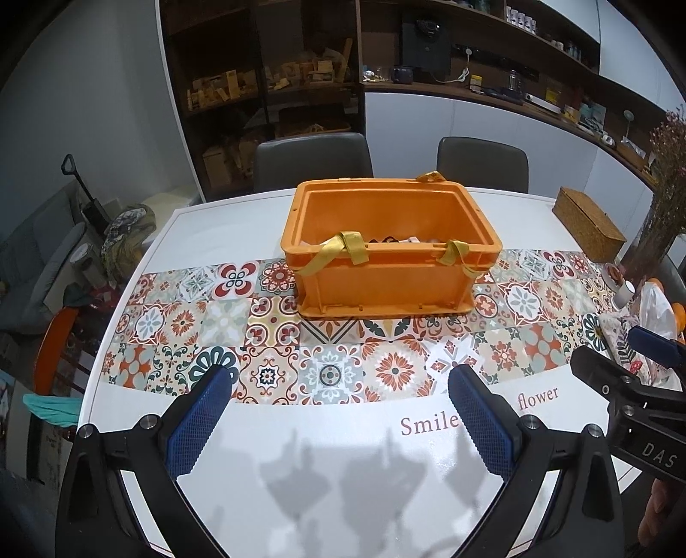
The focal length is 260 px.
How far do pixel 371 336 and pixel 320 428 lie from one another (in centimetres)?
15.9

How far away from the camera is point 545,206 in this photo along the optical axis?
657 millimetres

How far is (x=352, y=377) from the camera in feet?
1.174

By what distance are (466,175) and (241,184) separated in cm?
111.8

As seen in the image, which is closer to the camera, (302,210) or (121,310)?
(302,210)

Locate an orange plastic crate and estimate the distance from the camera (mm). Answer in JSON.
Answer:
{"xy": [386, 283], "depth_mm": 366}

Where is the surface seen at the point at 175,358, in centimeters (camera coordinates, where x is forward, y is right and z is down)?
(38.2, -28.4, 11.5)

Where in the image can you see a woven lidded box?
(588, 223)

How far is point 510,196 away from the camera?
684mm

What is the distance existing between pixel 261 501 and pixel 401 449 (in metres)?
0.194

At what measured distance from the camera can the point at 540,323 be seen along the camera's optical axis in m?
0.384

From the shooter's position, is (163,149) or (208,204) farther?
(163,149)

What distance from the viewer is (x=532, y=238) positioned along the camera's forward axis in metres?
0.544

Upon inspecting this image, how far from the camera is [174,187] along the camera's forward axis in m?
1.449

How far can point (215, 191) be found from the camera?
1277 millimetres

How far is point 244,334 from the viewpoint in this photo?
411 millimetres

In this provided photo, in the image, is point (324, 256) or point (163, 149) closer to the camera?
point (324, 256)

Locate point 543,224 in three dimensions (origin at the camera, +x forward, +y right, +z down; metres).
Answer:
(0.587, 0.599, -0.200)

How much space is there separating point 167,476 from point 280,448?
0.970ft
